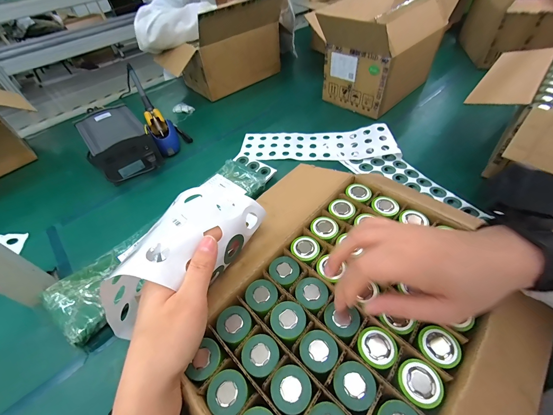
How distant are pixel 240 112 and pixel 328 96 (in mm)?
270

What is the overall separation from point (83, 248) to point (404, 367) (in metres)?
0.576

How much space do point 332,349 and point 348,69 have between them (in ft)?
2.218

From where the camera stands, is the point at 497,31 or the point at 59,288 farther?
the point at 497,31

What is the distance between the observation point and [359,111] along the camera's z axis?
73.0 cm

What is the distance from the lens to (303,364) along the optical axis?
0.221m

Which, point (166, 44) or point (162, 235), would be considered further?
point (166, 44)

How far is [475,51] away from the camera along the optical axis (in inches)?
35.91

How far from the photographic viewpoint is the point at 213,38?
2.313ft

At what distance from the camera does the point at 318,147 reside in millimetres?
656

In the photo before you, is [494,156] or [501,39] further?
[501,39]

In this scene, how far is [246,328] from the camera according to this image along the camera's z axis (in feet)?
0.798

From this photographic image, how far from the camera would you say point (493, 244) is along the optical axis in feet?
0.675

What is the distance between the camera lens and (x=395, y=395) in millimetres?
201

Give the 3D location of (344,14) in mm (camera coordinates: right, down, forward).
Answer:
(238, -678, 909)

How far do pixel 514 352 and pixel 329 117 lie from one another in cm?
71.2

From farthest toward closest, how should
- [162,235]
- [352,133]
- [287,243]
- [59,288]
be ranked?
1. [352,133]
2. [59,288]
3. [287,243]
4. [162,235]

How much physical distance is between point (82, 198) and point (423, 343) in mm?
702

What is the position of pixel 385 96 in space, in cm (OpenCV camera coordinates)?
(28.0, -28.6, 66.8)

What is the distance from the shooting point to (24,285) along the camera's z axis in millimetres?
384

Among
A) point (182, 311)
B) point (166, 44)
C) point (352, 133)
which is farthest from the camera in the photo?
point (166, 44)

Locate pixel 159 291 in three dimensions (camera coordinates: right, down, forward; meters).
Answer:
(-0.086, 0.062, 0.190)
